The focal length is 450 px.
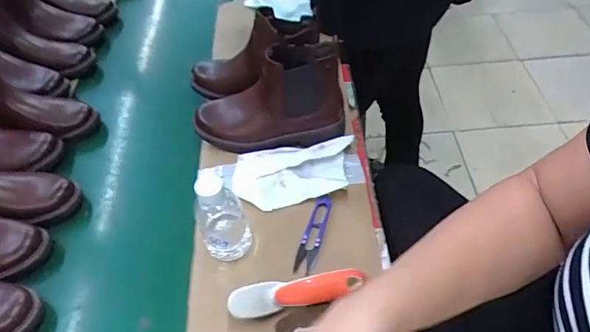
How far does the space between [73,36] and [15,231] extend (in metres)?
0.53

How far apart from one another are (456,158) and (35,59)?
128.7cm

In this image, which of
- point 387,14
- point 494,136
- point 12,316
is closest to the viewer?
point 12,316

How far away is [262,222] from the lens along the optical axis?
0.63 m

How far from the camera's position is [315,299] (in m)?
0.54

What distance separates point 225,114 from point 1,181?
13.25 inches

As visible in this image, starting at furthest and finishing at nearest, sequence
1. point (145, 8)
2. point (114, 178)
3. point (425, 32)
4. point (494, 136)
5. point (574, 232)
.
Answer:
point (494, 136)
point (145, 8)
point (425, 32)
point (114, 178)
point (574, 232)

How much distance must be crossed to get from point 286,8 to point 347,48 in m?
0.21

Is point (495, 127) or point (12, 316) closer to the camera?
point (12, 316)

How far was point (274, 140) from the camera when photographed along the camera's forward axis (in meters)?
0.69

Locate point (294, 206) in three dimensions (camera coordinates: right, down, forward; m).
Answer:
(-0.001, 0.058, 0.645)

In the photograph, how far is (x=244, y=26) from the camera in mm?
1025

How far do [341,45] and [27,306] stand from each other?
63.4cm

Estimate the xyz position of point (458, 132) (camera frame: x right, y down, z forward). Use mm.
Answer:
(578, -119, 1610)

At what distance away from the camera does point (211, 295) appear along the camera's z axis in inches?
22.29

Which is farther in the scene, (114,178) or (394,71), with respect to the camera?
(394,71)

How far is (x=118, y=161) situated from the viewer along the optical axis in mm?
763

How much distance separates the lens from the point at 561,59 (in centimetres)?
191.0

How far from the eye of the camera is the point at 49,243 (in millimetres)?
663

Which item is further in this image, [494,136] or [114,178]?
[494,136]

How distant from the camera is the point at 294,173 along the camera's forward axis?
656 millimetres

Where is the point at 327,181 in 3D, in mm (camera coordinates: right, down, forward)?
(46, 21, 644)

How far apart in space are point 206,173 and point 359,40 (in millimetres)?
385
